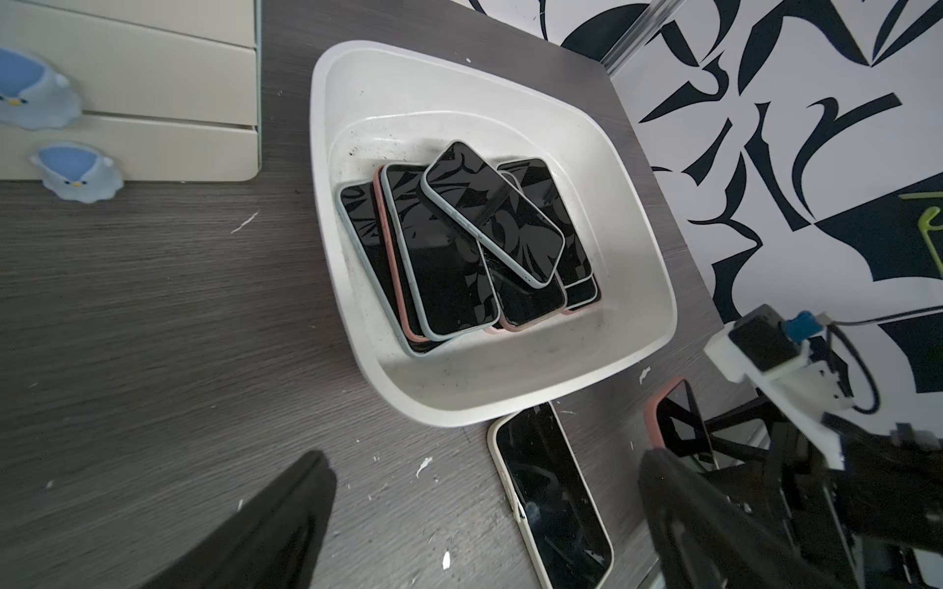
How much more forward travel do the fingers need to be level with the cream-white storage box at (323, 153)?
15.3 centimetres
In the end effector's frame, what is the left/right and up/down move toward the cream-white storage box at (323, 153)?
9.6 centimetres to the left, 6.4 centimetres up
